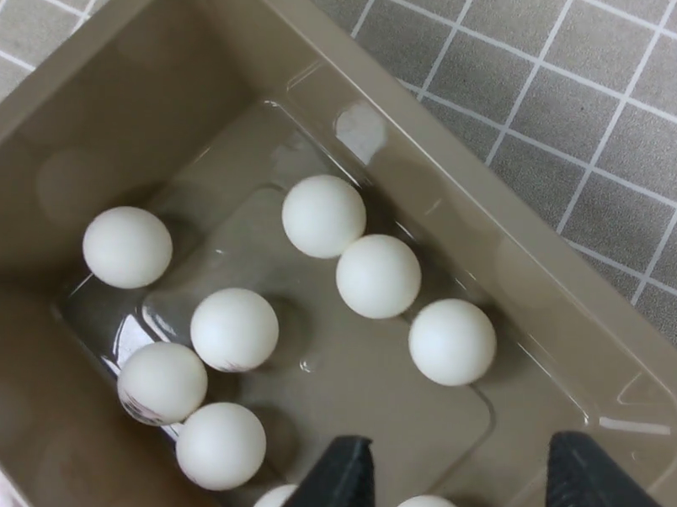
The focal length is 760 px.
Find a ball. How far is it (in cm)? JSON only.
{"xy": [222, 434], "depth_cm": 34.3}
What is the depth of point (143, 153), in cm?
37.1
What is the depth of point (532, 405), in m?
0.374
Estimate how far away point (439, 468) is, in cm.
37.5
